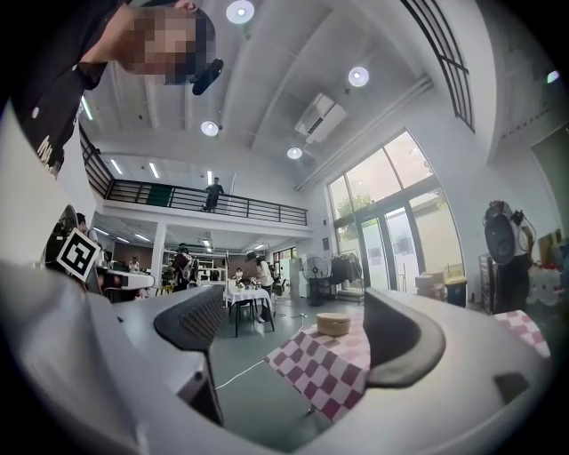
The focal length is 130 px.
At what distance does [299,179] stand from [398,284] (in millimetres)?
5921

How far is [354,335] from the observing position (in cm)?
57.9

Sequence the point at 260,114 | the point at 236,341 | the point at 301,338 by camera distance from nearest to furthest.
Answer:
the point at 301,338 < the point at 236,341 < the point at 260,114

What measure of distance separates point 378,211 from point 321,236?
7.592 feet

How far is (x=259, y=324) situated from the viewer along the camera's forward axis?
231.9cm

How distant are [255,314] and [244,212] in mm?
3360

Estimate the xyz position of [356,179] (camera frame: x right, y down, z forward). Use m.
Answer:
(2.403, -1.588, 4.331)

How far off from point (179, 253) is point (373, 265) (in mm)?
4834

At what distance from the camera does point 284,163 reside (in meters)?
6.30

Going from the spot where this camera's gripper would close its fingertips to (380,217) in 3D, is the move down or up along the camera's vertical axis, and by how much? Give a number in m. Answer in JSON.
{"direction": "up", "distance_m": 0.236}

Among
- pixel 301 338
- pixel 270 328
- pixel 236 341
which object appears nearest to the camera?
pixel 301 338

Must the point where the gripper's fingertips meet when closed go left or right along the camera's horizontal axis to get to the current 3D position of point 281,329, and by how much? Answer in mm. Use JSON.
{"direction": "left", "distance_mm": 129}

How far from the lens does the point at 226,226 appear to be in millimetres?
4078

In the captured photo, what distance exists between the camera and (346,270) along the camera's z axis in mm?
3666

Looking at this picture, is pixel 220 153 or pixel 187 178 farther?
pixel 187 178

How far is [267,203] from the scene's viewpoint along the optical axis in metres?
5.21

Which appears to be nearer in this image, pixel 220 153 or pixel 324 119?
pixel 324 119

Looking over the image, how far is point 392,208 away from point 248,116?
225.37 inches

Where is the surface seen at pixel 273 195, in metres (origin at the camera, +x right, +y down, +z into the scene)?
(-0.664, -1.204, 5.705)

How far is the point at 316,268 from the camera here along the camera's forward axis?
152.47 inches

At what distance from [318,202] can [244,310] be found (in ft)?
15.72

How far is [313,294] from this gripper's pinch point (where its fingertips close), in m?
4.90

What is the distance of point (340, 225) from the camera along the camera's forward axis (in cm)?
469.1

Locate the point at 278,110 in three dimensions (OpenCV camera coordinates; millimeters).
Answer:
(-352, -4004, 3881)

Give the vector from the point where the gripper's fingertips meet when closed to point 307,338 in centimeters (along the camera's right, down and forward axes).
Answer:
(11.7, 62.7, 53.5)

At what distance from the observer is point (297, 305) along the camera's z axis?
12.394ft

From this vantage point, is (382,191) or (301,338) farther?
(382,191)
